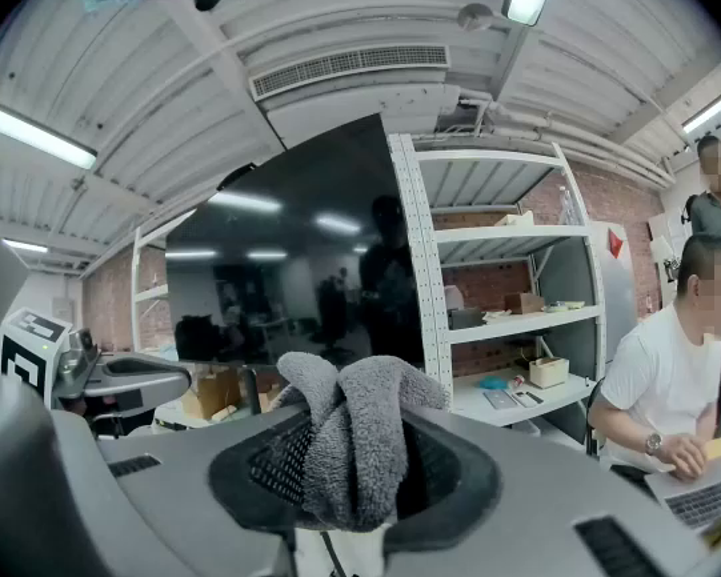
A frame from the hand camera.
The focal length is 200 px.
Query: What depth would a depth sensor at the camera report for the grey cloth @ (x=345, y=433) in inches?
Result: 3.1 inches
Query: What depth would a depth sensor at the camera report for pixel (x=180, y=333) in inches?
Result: 33.4 inches
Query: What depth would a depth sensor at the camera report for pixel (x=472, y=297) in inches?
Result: 56.7 inches
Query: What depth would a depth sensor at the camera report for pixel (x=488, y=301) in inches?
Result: 56.2 inches
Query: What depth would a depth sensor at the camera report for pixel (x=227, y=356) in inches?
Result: 28.3 inches
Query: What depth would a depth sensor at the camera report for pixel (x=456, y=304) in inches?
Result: 45.0 inches
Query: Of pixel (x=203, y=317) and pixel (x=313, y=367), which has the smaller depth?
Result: pixel (x=313, y=367)
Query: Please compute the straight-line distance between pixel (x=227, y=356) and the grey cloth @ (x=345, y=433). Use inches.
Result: 34.2 inches
